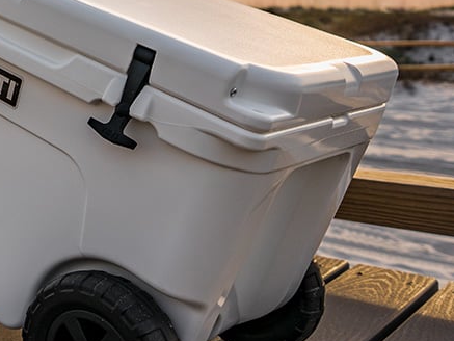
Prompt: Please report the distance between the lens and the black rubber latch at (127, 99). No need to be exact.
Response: Its depth is about 1.7 meters.

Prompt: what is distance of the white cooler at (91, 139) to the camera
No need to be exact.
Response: The depth is 1.8 meters.

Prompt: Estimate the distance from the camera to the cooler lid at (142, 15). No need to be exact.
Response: It's roughly 1.8 meters from the lens.

